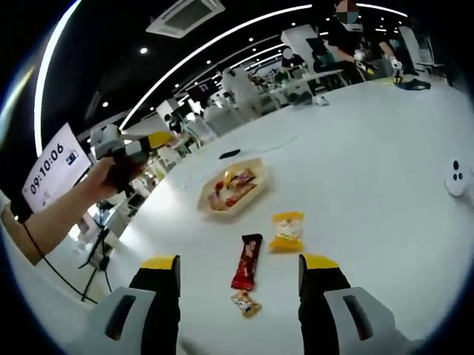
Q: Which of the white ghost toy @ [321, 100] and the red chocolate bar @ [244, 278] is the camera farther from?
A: the white ghost toy
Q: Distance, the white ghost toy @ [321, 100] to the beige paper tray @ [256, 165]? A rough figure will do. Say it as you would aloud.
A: twenty-one inches
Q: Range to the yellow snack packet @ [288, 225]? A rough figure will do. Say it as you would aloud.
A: nine inches
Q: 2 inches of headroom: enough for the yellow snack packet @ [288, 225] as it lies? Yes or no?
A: yes
